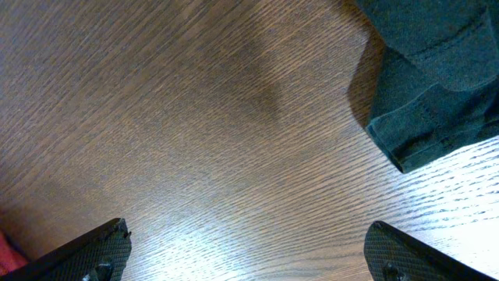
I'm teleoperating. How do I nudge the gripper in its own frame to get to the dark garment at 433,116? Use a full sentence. In the end effector's frame, the offset from the fingertips to the dark garment at 433,116 is 9.2 cm right, 3.0 cm up and 4.6 cm forward.
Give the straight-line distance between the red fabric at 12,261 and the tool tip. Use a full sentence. Measured from the fingertips, the red fabric at 12,261 is 27.7 cm away.
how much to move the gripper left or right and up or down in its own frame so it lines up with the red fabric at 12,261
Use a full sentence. The in-plane displacement from the gripper axis to the red fabric at 12,261 amounts to 22.3 cm left and 13.3 cm down.
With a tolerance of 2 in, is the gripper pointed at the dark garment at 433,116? nope
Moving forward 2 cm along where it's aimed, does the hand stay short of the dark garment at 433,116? yep
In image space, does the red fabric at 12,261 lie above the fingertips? Nope.
